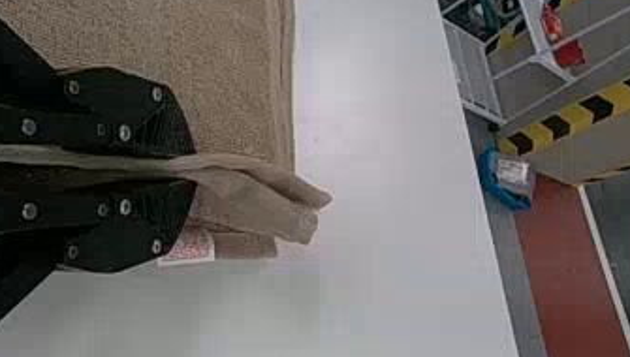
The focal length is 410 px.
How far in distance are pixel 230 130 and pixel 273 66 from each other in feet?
0.20

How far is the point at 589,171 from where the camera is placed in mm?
2289

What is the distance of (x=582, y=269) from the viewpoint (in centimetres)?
218.6

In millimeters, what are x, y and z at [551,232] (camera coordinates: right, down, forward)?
(1282, 290, 2148)

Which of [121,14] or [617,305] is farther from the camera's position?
[617,305]

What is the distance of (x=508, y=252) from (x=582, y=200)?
1.10m

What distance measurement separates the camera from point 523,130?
201.9 centimetres

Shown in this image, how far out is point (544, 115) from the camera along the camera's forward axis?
1.93 metres

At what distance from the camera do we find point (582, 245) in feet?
7.53

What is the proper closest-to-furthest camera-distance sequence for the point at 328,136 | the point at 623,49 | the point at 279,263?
the point at 279,263
the point at 328,136
the point at 623,49

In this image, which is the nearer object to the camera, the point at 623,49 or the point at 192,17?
the point at 192,17

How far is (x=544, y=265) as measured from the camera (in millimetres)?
1978

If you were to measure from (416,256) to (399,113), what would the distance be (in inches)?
5.06

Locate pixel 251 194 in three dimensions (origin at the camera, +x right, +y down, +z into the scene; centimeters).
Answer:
(-3.1, 0.8, 20.1)

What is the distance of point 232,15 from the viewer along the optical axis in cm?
26.8

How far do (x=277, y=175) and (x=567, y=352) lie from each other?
7.052ft

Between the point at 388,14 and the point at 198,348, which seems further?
the point at 388,14

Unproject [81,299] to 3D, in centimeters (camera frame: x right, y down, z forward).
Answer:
(-10.1, 5.2, 18.2)

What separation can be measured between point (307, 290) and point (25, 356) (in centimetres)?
13.5

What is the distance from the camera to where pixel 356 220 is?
28.7 cm

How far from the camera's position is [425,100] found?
15.45 inches

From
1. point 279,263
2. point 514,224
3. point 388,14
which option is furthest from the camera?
point 514,224

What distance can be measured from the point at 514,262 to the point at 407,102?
68.64 inches
